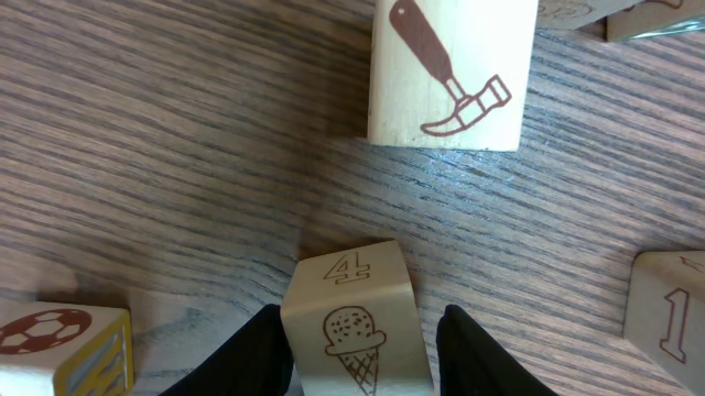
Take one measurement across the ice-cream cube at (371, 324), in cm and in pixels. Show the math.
True size ≈ 3.0 cm
Edges: (288, 342), (418, 314)
Size in the image = √((418 - 288)² + (342 - 314)²) = 133 px
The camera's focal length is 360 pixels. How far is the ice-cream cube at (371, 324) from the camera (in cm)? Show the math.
Depth = focal length × true size / size in the image = 360 × 3.0 / 133 = 8.1 cm
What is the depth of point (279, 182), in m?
0.104
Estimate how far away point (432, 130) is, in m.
0.070
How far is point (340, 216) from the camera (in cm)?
10.5
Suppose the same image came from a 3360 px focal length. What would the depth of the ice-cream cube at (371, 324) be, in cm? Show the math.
Depth = focal length × true size / size in the image = 3360 × 3.0 / 133 = 75.8 cm
